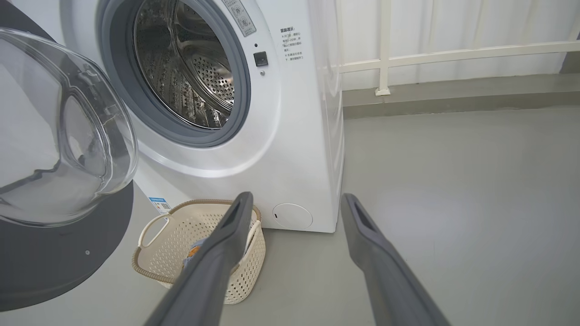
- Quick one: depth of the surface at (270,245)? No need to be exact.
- around 0.60 m
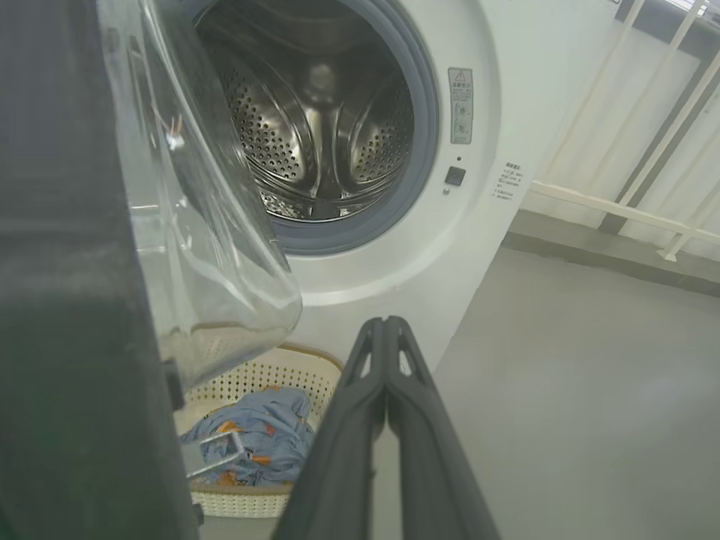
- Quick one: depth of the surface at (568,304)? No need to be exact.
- around 1.10 m
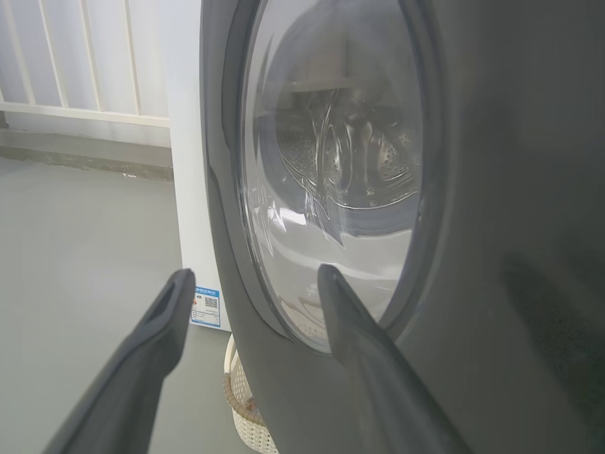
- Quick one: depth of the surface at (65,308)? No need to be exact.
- around 0.63 m
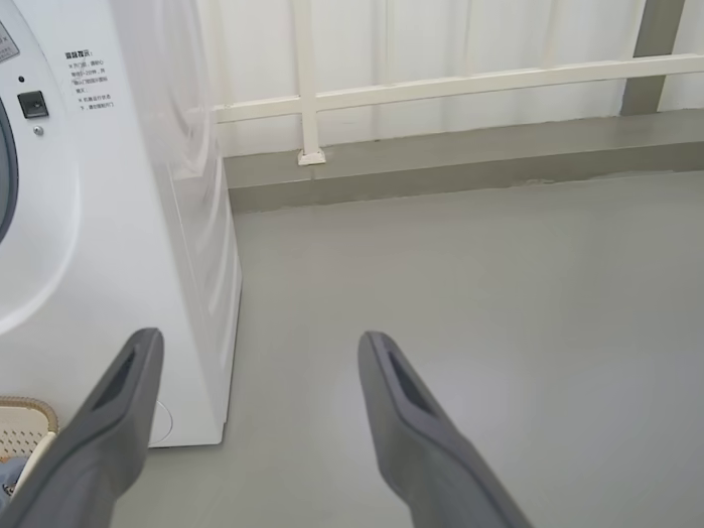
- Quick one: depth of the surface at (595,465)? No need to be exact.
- around 0.60 m
